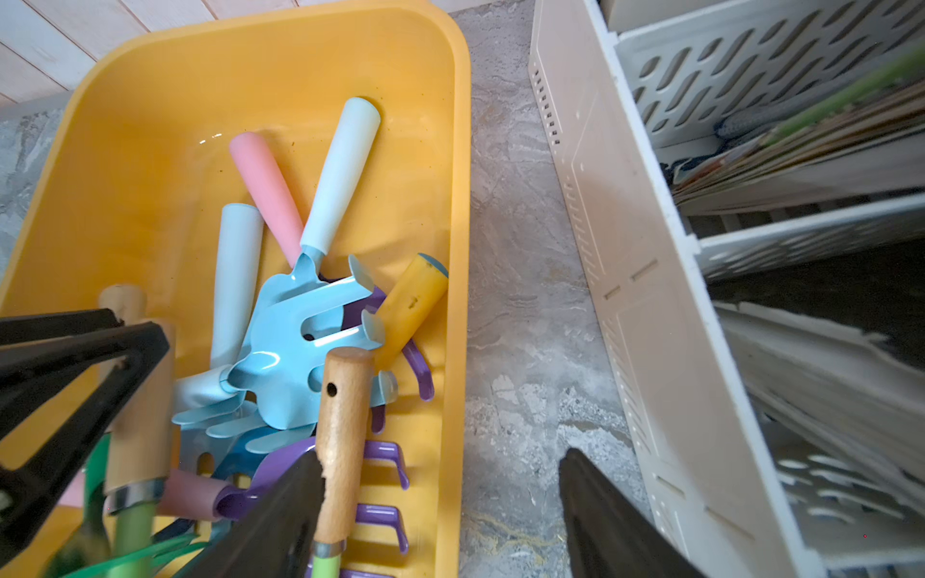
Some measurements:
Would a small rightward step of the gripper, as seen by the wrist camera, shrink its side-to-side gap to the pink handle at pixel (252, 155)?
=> no
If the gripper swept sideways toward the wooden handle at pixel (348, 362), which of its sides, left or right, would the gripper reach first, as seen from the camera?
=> right
